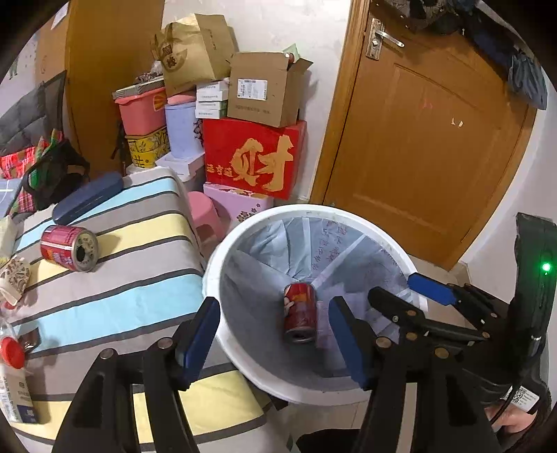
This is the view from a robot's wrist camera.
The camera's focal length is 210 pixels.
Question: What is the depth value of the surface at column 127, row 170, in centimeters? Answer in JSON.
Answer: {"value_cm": 82}

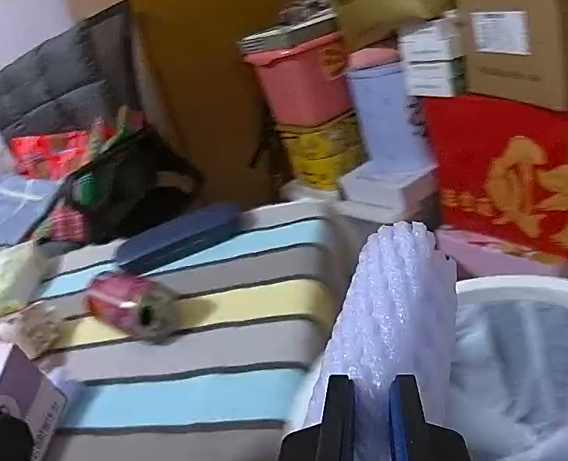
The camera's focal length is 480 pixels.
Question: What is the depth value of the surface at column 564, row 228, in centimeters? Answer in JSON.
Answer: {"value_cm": 76}

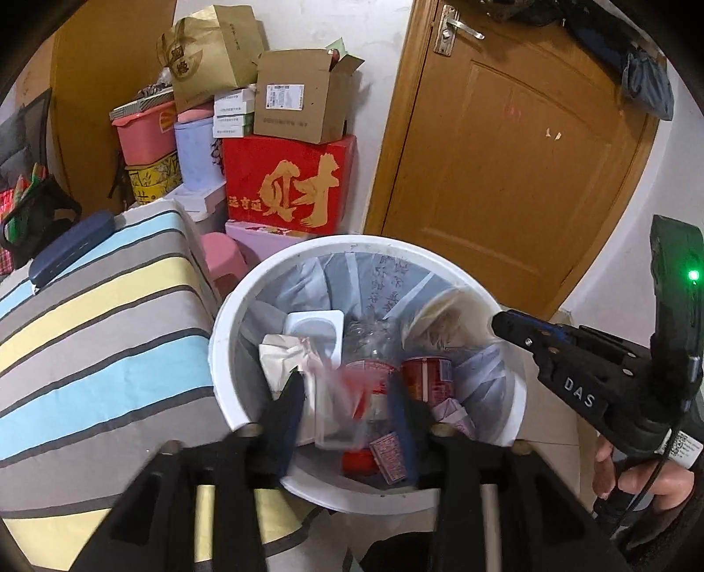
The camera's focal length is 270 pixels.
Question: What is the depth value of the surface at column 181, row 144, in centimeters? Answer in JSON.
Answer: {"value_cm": 62}

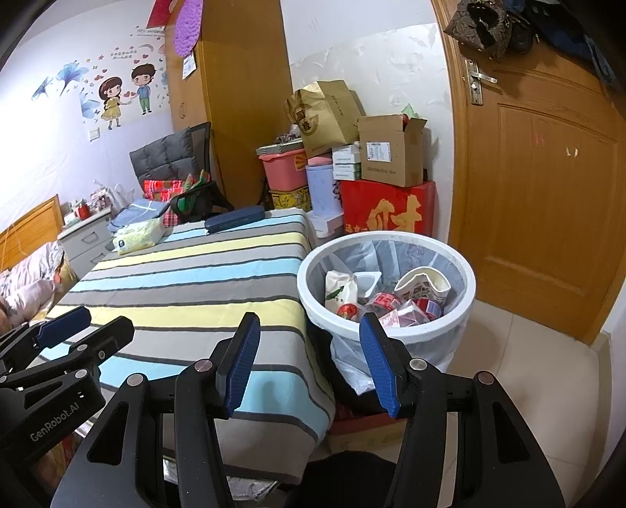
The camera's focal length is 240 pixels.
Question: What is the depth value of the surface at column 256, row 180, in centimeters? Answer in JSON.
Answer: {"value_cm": 122}

